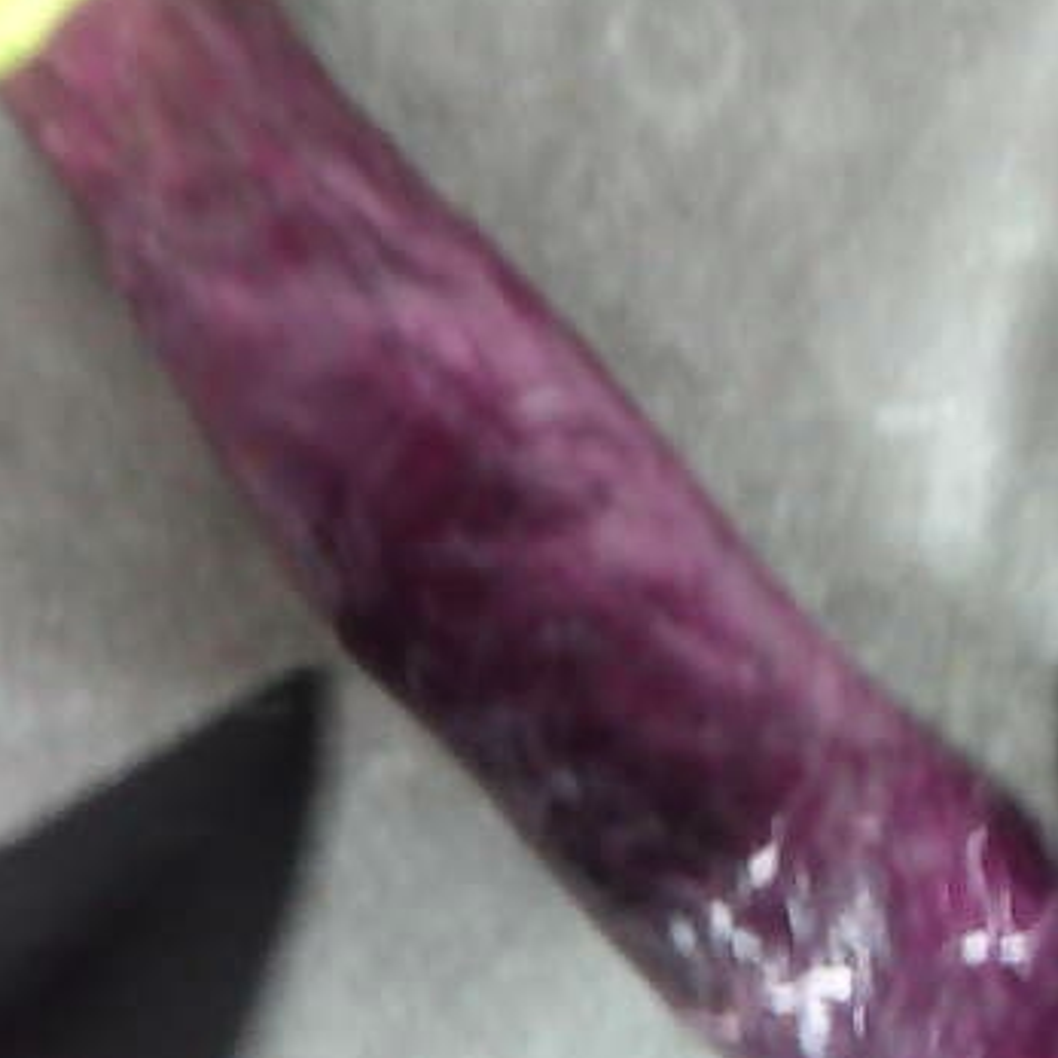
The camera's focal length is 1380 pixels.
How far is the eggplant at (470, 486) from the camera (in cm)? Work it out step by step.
Physical span ≈ 3.2 cm
Edge pixels: (325, 616), (602, 369)
Span in pixels = √((602 - 325)² + (616 - 369)²) = 371 px
Depth = focal length · physical span / span in pixels = 1380 · 3.2 / 371 = 11.9 cm
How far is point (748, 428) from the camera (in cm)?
15.5
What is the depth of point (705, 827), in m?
0.116
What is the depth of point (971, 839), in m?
0.124
